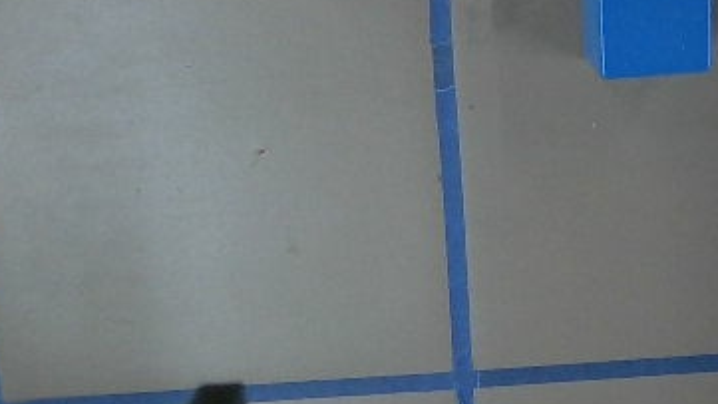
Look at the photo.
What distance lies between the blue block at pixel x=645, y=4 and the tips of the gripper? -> 261 millimeters.
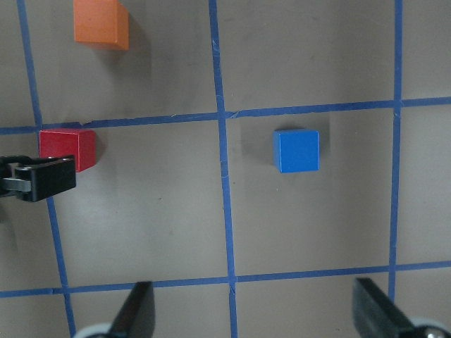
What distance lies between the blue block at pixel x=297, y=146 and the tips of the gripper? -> 262 millimeters.
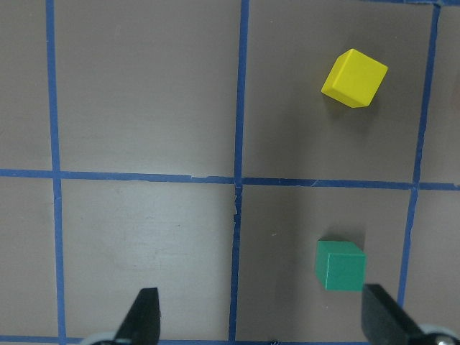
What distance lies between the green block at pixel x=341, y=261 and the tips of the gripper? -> 289 millimeters.
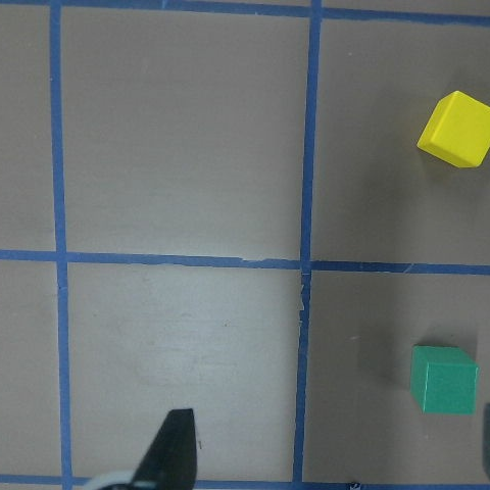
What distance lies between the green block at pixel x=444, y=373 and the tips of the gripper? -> 310 millimeters.
